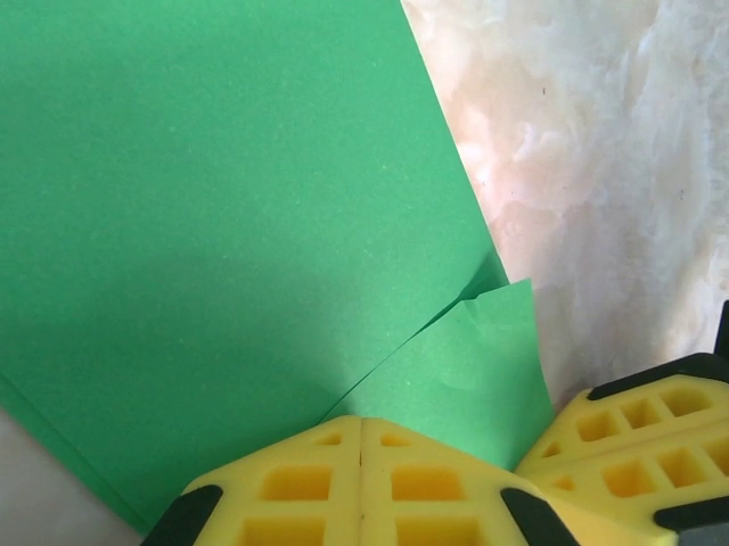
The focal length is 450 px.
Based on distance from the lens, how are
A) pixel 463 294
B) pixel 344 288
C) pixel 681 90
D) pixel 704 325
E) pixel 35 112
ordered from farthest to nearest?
pixel 704 325 → pixel 681 90 → pixel 463 294 → pixel 344 288 → pixel 35 112

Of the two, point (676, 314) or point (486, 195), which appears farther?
point (676, 314)

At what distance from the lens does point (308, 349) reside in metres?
0.088

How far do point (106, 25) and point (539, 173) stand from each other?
0.113 m

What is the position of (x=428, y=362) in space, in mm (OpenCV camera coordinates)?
(17, 20, 107)

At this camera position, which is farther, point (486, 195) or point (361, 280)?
point (486, 195)

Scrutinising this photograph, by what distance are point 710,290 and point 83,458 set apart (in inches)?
10.87

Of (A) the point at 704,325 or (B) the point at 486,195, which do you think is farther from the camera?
(A) the point at 704,325

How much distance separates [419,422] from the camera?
4.16 inches

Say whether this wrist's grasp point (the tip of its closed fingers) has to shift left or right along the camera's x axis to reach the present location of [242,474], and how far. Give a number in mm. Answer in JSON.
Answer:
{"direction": "left", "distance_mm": 18}

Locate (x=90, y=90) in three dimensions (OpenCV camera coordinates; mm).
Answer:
(-39, -27, 64)

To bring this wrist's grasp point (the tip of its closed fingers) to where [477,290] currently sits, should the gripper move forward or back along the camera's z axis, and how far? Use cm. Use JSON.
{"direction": "forward", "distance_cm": 2.3}

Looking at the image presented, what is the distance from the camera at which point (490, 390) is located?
0.392 feet

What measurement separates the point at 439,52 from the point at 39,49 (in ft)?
0.262

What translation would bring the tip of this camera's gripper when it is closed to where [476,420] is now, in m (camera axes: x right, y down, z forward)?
(0.030, 0.003, 0.023)

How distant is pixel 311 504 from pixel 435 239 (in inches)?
2.61

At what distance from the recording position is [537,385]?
0.431 ft

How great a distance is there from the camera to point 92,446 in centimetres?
6.7

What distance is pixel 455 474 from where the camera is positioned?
0.228ft

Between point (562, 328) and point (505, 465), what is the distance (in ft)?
0.157

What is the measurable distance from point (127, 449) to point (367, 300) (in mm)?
51

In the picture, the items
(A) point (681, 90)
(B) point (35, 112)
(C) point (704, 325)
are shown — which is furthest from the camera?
(C) point (704, 325)

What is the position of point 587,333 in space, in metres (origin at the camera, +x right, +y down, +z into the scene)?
(0.079, 0.020, 0.154)

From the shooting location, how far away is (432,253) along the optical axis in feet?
0.349

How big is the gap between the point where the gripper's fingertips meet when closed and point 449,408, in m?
0.028

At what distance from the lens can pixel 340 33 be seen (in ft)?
0.291

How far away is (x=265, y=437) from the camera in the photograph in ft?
0.274
